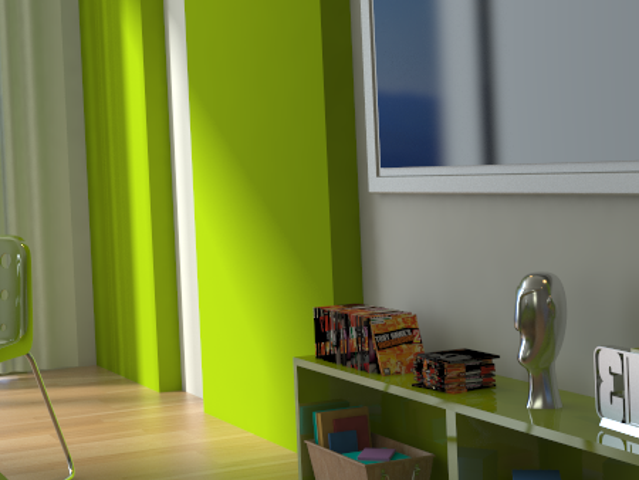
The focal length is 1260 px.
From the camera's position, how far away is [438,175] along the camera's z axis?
339cm

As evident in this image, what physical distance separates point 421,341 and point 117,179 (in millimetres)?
2561

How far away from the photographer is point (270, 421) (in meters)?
4.28

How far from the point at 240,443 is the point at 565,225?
170 cm

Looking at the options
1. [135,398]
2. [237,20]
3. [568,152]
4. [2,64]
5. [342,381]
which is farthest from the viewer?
[2,64]

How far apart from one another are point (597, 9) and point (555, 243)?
22.1 inches

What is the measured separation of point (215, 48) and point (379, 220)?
3.69ft

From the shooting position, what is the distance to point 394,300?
3.69m

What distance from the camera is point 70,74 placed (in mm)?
5942

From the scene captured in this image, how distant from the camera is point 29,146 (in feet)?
18.9

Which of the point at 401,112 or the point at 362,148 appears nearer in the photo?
the point at 401,112

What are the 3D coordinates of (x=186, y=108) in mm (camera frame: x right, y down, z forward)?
(-536, -531, 5049)

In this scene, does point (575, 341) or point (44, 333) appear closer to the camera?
point (575, 341)

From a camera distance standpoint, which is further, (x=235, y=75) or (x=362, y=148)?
(x=235, y=75)

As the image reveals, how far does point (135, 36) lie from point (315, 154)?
1.70m

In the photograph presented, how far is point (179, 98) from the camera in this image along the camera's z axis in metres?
5.12

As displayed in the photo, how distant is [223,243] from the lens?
14.9 ft

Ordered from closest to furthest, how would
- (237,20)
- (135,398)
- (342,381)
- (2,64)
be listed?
(342,381)
(237,20)
(135,398)
(2,64)

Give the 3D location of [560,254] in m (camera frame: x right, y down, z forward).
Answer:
(0.56, 0.03, 3.01)

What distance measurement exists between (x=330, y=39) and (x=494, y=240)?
905 mm

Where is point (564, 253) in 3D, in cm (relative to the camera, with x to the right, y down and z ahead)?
(56, 3, 299)

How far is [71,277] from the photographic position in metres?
5.83

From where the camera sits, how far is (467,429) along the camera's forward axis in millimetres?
2940
